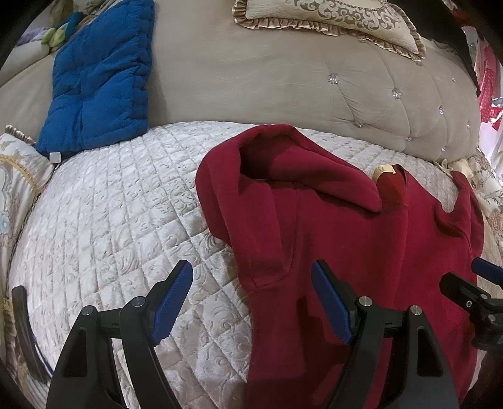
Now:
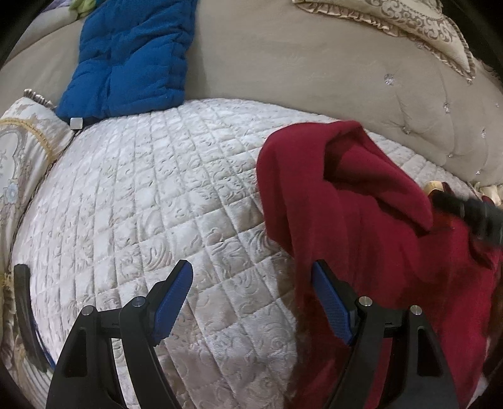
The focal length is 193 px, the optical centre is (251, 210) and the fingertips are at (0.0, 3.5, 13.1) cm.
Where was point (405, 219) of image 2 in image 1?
[350, 205]
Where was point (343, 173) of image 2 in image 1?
[278, 174]
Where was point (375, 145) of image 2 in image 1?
[314, 143]
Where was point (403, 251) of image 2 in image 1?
[350, 234]
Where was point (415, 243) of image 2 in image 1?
[363, 225]
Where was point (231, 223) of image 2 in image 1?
[185, 230]
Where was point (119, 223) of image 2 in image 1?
[98, 241]
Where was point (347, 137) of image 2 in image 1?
[281, 140]
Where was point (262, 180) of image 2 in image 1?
[201, 189]
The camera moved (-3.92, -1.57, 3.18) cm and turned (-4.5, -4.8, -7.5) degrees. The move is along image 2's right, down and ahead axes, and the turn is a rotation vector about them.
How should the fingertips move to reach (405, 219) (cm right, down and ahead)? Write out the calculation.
Match in image 1: (350, 205)
Lens distortion: too large to triangulate
Depth ≈ 16.7 cm
Right of the camera ≈ 17.4 cm
Down from the camera ≈ 1.0 cm
Offset = (right, down, depth) - fingertips = (17.4, 1.0, 16.7) - (0.0, 3.5, 13.1) = (17.4, -2.5, 3.6) cm
If I closed now, would that point be between the fingertips? no
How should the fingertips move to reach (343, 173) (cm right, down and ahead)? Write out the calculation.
Match in image 1: (278, 174)
Lens distortion: too large to triangulate
Depth ≈ 18.7 cm
Right of the camera ≈ 9.8 cm
Down from the camera ≈ -4.0 cm
Offset = (right, down, depth) - fingertips = (9.8, -4.0, 18.7) - (0.0, 3.5, 13.1) = (9.8, -7.5, 5.6) cm
If I closed now, would that point be between the fingertips? no
